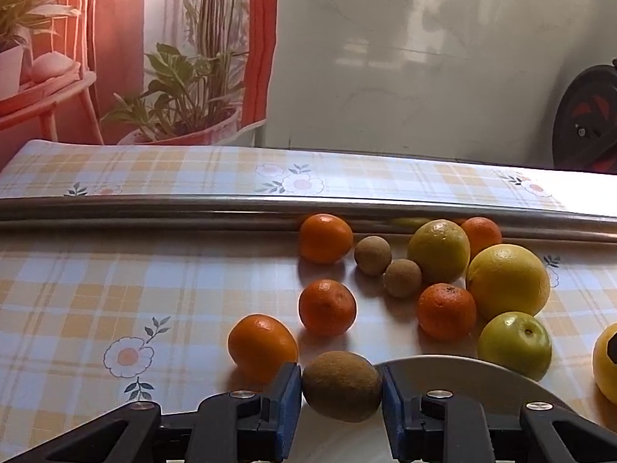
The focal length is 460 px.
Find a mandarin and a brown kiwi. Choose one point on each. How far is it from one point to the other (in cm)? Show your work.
Mandarin: at (262, 346), depth ~ 23.6 cm
Brown kiwi: at (341, 386), depth ~ 14.4 cm
Gap in the image plane ~ 4.1 cm
Depth gap = 23.6 - 14.4 = 9.2 cm
Total distance = sqrt(gap in the image plane**2 + depth gap**2) = sqrt(4.1**2 + 9.2**2) = 10.1 cm
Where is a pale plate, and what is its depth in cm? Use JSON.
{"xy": [471, 378], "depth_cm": 24.5}
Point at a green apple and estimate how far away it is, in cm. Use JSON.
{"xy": [515, 344], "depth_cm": 24.9}
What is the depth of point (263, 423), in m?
0.104
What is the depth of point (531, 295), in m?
0.286
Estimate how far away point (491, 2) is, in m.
1.224
